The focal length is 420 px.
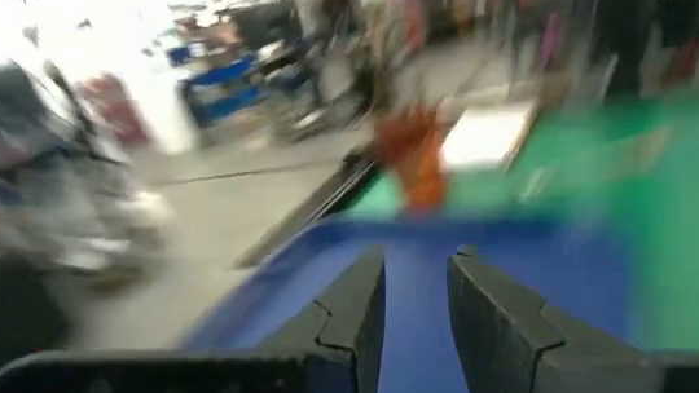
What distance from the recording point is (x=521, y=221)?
42.6 cm

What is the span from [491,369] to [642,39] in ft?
2.242

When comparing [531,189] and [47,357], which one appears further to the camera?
[531,189]

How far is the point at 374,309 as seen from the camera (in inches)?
3.10

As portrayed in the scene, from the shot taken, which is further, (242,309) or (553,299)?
(242,309)

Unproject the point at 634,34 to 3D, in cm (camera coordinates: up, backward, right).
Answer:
(23.4, -56.9, 41.1)

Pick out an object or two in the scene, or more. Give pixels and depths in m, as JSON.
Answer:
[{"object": "cup", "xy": [416, 160], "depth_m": 0.521}]

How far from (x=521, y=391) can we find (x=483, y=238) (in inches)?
15.16

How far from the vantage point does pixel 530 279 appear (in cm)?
34.8

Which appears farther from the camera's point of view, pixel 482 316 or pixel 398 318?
pixel 398 318

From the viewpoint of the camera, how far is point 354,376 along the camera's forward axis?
0.060 meters

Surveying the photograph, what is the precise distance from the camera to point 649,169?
43.4 cm

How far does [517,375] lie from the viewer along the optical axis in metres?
0.063

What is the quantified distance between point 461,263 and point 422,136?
441 mm

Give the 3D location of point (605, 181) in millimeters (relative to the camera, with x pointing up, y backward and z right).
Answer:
(17, -445, 285)

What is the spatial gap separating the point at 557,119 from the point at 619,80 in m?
0.105

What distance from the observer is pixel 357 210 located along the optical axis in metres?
0.602

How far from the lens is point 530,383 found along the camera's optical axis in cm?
5.9
